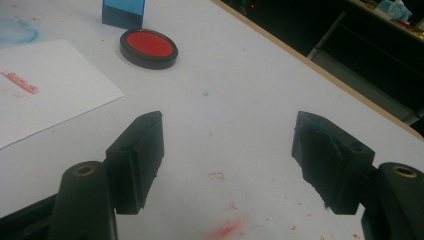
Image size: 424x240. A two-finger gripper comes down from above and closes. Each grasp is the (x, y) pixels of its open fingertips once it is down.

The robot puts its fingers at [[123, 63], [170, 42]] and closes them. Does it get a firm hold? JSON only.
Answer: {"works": true}

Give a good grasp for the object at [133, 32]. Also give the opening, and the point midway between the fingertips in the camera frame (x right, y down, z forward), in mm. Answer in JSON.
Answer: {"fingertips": [[110, 41], [184, 59]], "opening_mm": 90, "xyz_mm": [-77, -86, 268]}

